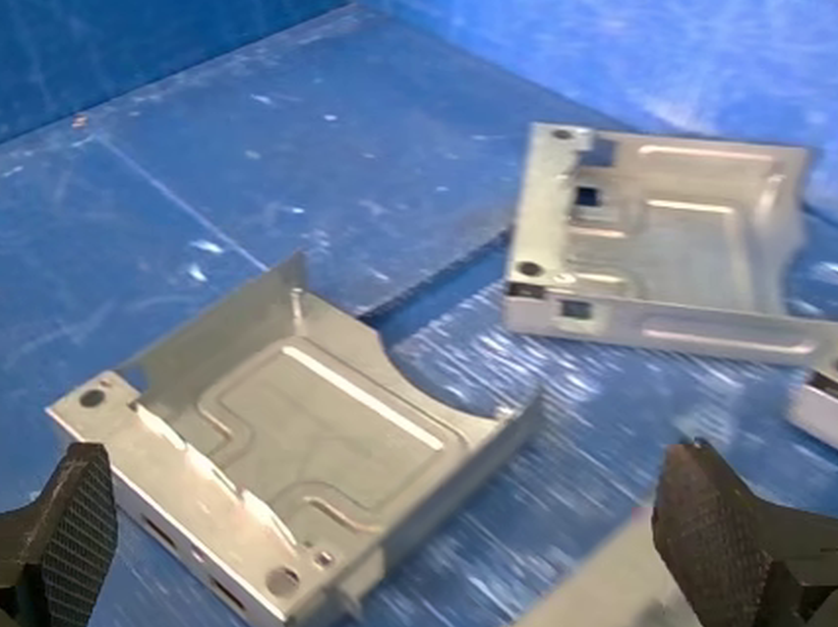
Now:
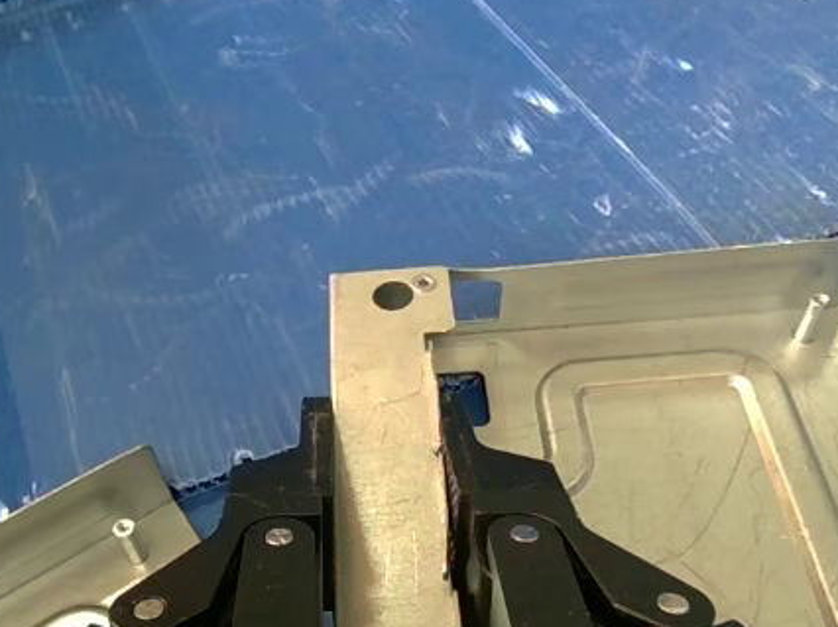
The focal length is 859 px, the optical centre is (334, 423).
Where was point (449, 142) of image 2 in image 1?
[149, 282]
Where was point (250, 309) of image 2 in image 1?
[31, 410]
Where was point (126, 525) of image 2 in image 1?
out of view
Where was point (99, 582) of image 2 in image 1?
out of view
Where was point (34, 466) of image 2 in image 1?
out of view
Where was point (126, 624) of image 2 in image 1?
on the gripper
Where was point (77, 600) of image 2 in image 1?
out of view
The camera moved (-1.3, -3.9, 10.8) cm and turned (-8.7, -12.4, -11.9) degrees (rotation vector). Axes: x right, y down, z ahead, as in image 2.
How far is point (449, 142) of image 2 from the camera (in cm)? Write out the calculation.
Match in image 1: (149, 282)
Lens distortion: small
Corrected for the turn = (149, 282) rotated by (8.7, 12.4, 11.9) degrees = (380, 131)
Shift in x = 380 - 449 = -69 px
Pixels from centre = 380 - 334 = 46 px
Depth = (focal length * move right - pixels from centre * move ahead) / shift = (859 * (-1.3) - 46 * 10.8) / (-69) = (-1116.7 - 496.8) / (-69) = -1613.5 / (-69) = 23.4 cm
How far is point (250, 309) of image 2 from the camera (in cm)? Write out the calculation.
Match in image 1: (31, 410)
Lens distortion: small
Corrected for the turn = (31, 410) rotated by (8.7, 12.4, 11.9) degrees = (246, 241)
Shift in y = 241 - 309 = -68 px
Pixels from centre = 241 - 423 = -182 px
Depth = (focal length * move down - pixels from centre * move ahead) / shift = (859 * (-3.9) - (-182) * 10.8) / (-68) = (-3350.1 - (-1965.6)) / (-68) = -1384.5 / (-68) = 20.4 cm
